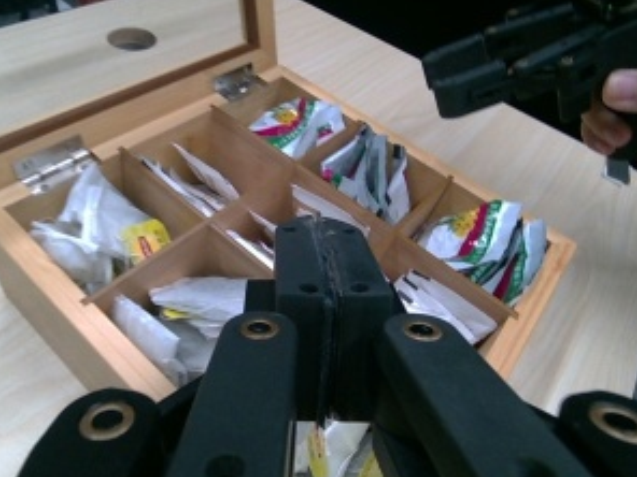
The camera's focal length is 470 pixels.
What depth does the camera see the box near <35, 267> at? Give it in inches.

About 7.4 inches

Less than 6 inches between the lens and the spot at <620, 377>? Yes or no?

No

Estimate depth: the spot at <192, 91>. Give it in inches.

About 11.3 inches

Where along the depth axis is the spot at <569, 142>, counting from the camera? Give it in inches.

About 20.0 inches

Estimate the distance from the camera to the spot at <409, 286>. Give it in inches.

About 10.0 inches

